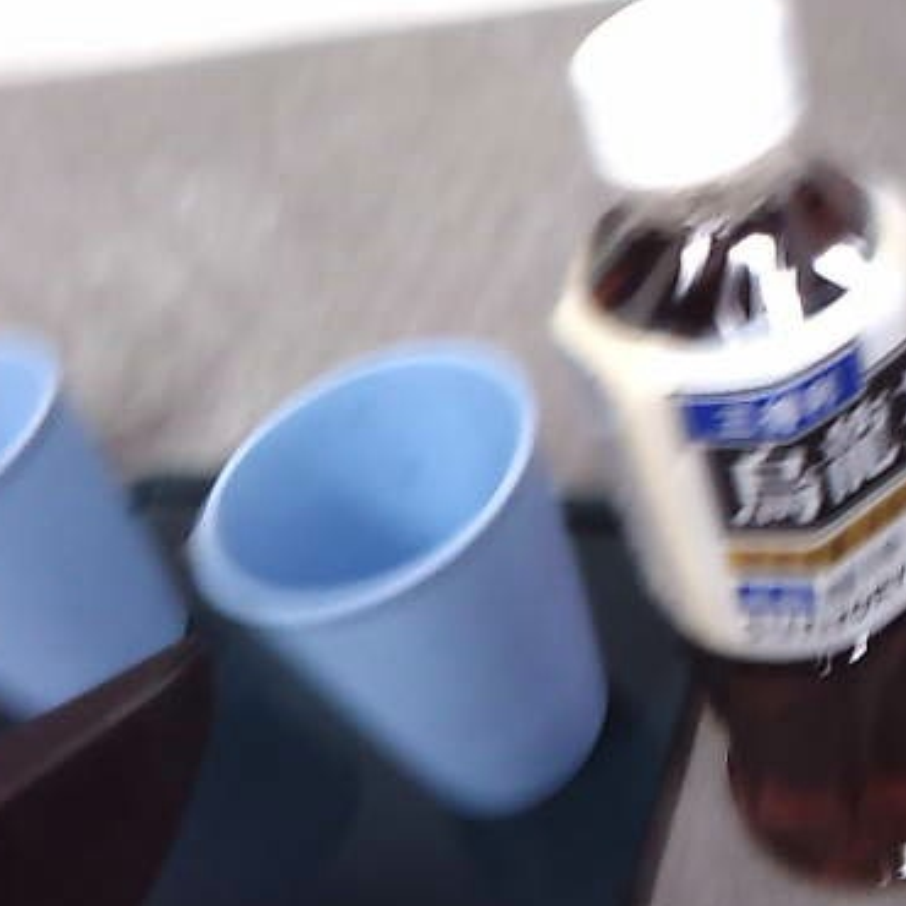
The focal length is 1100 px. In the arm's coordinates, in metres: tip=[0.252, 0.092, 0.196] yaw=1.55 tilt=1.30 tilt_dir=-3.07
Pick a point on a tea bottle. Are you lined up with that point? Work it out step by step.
Tea bottle: pixel (789, 459)
Spot straight below the gripper: below the image
Offset right in the image ≈ 0.021 m
Offset up in the image ≈ 0.052 m
Image right, in the arm's axes = (cos(yaw), sin(yaw)) = (cos(1.55), sin(1.55)) = (0.021, 1.000)
Image up, in the arm's axes = (-sin(yaw), cos(yaw)) = (-1.000, 0.021)
Move = offset right × image right + offset up × image up = 0.021 × (0.021, 1.000) + 0.052 × (-1.000, 0.021) = (-0.052, 0.022) m
New position = tip + move = (0.252, 0.092) + (-0.052, 0.022) = (0.200, 0.114) m
Distance to move = √((-0.052)² + 0.022²) = 0.056 m
Lined up (within 0.02 m)? 0.056 ≥ 0.02, so no
